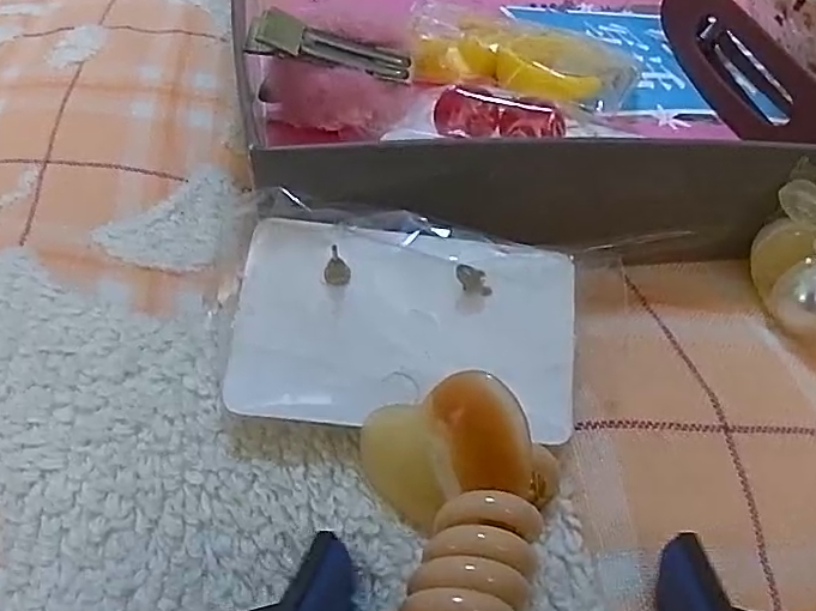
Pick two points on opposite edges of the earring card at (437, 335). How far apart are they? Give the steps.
Actual size ≈ 6.3 cm
Edges: (237, 314), (574, 350)
Size in the image = √((574 − 237)² + (350 − 314)²) = 339 px
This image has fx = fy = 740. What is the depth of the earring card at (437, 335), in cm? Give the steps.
Distance = focal length × actual size ÷ size in the image = 740 × 6.3 ÷ 339 = 13.8 cm
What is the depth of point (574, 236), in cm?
16.4
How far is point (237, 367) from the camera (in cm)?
12.6
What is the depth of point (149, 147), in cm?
18.4
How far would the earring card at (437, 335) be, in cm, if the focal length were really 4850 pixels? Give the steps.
Distance = focal length × actual size ÷ size in the image = 4850 × 6.3 ÷ 339 = 90.1 cm
